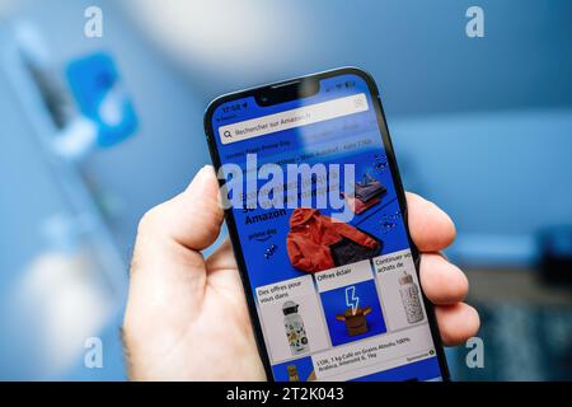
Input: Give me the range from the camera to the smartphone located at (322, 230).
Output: Around 337 mm.
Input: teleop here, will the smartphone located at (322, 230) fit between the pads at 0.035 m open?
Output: no
